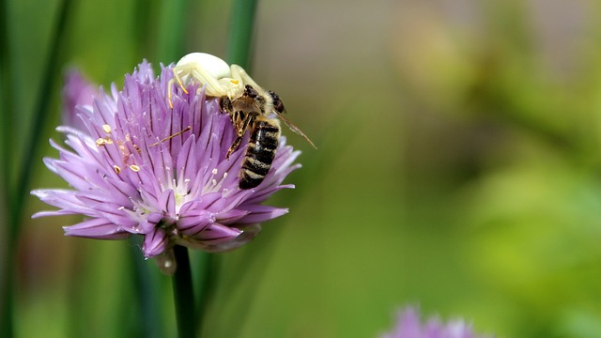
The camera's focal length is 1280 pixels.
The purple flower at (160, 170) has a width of 2.4 cm.
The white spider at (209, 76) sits 12.9 cm from the camera.
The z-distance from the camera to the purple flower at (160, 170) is 12.7 cm.
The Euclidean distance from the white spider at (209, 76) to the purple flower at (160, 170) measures 1.1 cm.
